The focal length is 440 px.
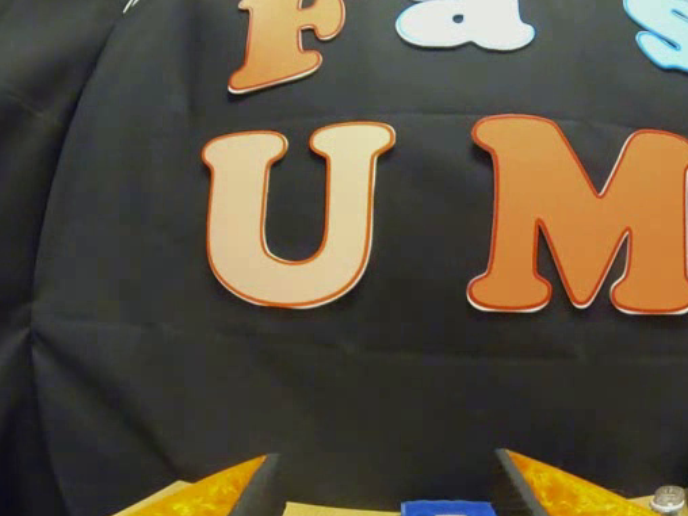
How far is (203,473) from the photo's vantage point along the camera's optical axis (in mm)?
656

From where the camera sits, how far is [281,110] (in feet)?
2.250

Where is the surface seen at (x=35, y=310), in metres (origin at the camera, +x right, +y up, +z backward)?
(-0.557, -0.098, -0.631)

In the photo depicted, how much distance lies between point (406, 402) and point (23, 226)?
2.353 feet

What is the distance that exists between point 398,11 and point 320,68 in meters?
0.198

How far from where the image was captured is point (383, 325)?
1.982ft

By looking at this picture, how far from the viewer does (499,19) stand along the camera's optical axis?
0.628 m

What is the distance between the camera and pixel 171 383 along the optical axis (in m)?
0.663

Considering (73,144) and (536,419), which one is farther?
(73,144)

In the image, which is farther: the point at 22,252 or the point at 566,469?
the point at 22,252

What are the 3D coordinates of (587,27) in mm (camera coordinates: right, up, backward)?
(421, 480, -584)

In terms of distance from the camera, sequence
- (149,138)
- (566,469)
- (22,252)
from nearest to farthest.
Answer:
(566,469) → (22,252) → (149,138)

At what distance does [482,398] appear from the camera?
21.79 inches

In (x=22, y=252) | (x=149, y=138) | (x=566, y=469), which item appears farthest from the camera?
(x=149, y=138)

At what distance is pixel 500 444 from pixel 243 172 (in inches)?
24.39

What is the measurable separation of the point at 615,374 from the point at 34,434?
969mm

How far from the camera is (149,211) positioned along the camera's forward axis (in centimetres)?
69.5

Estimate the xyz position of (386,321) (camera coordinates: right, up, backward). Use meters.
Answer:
(0.060, -0.102, -0.604)

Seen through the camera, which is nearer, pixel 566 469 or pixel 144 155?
pixel 566 469

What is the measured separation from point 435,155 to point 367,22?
33.5 centimetres

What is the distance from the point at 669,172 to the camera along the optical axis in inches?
19.77

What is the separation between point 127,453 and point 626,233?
91.9 cm

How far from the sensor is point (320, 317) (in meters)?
0.630
